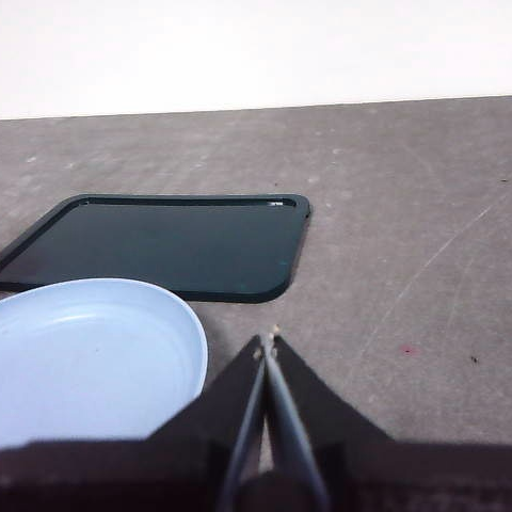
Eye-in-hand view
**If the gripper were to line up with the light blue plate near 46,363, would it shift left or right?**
left

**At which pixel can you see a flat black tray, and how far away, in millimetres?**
163,243, 428 mm

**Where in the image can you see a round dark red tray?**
can't see any round dark red tray

